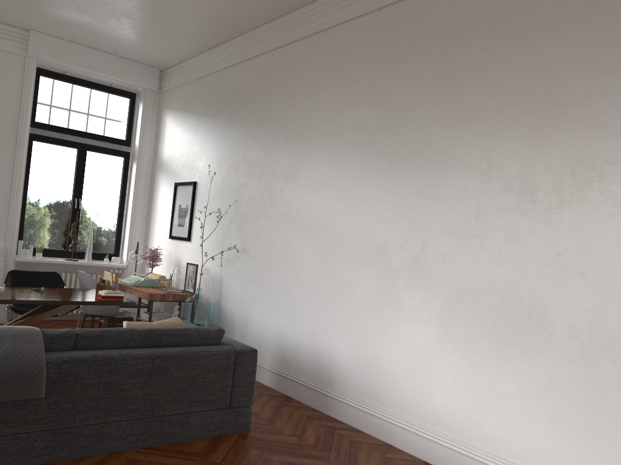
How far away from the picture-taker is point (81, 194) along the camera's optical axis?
8122mm

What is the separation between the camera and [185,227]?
738 cm

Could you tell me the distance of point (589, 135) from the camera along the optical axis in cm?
326

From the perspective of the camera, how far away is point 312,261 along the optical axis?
5220 mm

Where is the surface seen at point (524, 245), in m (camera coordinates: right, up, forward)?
(1.40, -0.01, 3.53)

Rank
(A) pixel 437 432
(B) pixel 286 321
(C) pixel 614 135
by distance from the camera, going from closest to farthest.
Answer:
(C) pixel 614 135
(A) pixel 437 432
(B) pixel 286 321

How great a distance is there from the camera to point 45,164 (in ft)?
25.6

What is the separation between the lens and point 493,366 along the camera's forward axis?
363 centimetres

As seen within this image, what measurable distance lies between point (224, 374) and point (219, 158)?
352cm

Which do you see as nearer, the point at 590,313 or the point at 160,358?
the point at 590,313

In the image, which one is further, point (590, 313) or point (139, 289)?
point (139, 289)

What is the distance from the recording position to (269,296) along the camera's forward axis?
5.72m

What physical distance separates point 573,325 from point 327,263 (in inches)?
91.3

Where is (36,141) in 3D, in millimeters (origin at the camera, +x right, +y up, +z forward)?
(-3932, 1471, 7722)

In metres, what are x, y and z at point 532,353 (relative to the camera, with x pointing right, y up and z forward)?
(1.41, -0.70, 3.42)

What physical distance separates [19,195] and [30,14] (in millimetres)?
2356

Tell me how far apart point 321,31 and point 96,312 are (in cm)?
417

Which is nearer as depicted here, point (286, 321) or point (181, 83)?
point (286, 321)

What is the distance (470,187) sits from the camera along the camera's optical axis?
12.7ft

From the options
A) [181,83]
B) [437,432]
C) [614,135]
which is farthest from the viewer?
[181,83]

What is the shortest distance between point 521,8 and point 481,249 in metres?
1.67

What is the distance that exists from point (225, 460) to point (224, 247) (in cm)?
331

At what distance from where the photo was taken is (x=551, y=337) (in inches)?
131
